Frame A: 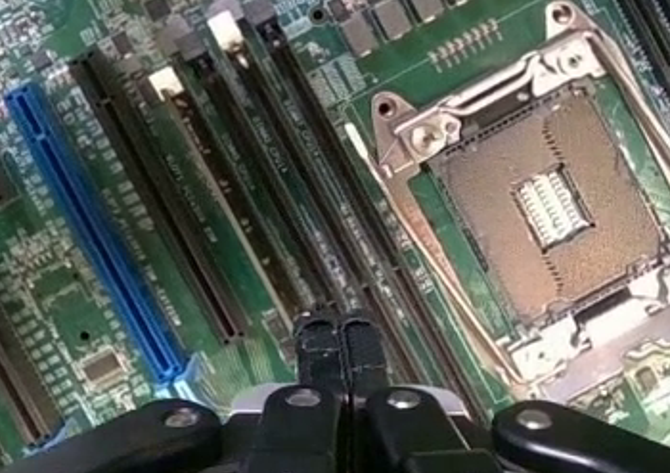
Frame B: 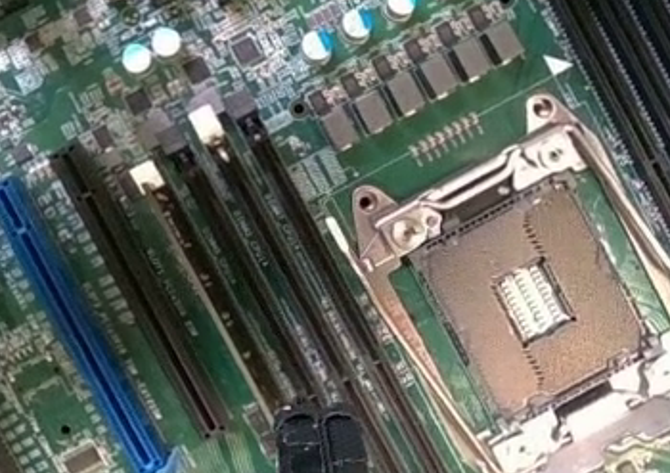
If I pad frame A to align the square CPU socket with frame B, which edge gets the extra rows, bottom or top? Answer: top
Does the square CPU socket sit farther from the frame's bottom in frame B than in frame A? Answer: no
